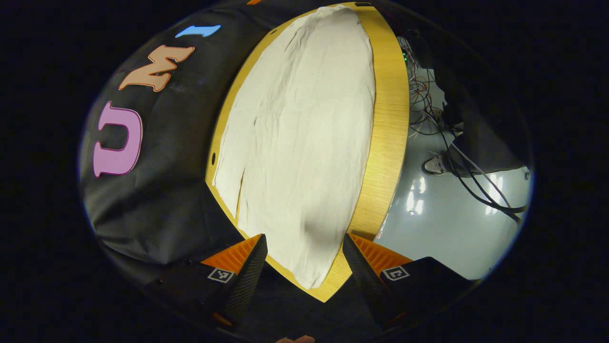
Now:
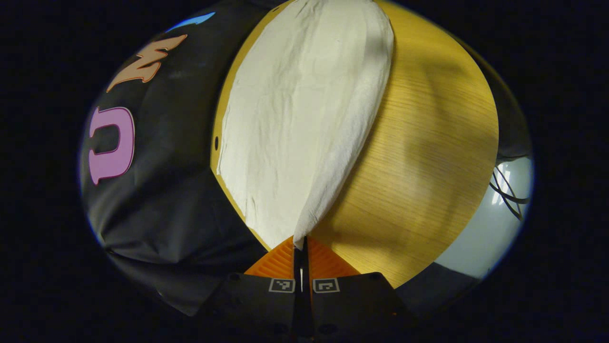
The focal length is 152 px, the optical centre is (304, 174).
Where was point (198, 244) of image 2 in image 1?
[188, 250]
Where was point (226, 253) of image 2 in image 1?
hidden
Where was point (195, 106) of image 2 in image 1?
[197, 121]
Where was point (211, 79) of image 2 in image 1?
[213, 98]
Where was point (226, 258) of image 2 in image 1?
hidden
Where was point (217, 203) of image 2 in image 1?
[209, 214]
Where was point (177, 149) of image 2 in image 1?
[177, 159]
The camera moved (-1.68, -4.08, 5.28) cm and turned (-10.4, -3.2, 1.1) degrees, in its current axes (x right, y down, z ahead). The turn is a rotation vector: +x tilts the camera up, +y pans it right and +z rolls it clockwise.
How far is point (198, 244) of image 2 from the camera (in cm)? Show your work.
Match in image 1: (188, 250)
Lens distortion: too large to triangulate
Depth ≈ 46.9 cm
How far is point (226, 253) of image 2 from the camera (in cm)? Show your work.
Match in image 1: hidden, so can't triangulate
Depth ≈ 46.7 cm
